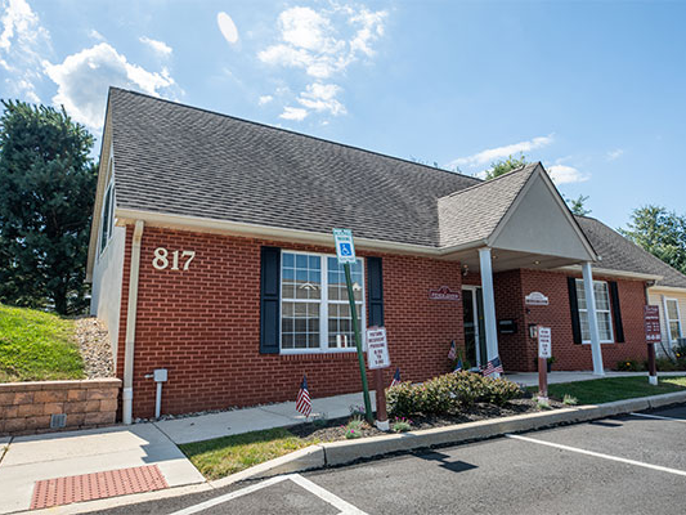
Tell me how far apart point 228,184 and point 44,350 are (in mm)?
4557

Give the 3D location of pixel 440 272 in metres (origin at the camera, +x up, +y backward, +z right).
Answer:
(-0.38, -11.20, 2.54)

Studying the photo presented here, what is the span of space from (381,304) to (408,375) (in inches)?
72.3

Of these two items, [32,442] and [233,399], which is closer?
[32,442]

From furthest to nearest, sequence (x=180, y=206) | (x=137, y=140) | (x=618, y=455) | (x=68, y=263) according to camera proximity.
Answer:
1. (x=68, y=263)
2. (x=137, y=140)
3. (x=180, y=206)
4. (x=618, y=455)

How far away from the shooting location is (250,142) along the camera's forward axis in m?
11.9

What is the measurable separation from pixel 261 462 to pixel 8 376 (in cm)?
449

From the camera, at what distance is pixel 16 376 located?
6.61 meters

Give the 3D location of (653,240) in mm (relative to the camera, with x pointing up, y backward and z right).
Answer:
(1909, -47000, 34044)

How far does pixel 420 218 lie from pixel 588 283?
5.23 metres

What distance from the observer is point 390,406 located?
659 cm

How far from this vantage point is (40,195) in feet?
69.2

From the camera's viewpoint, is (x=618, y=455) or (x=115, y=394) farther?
(x=115, y=394)

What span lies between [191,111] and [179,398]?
8267 millimetres

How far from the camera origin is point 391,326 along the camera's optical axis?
1014 centimetres

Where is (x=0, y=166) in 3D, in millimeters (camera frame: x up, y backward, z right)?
(4331, -20963, -16326)

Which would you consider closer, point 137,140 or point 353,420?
point 353,420

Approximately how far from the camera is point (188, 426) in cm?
659

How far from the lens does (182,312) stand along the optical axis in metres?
7.72

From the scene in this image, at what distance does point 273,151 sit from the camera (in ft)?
39.3

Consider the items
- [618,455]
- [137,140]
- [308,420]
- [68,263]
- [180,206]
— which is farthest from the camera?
[68,263]

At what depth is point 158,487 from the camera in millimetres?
4245

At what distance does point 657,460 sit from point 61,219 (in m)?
24.4
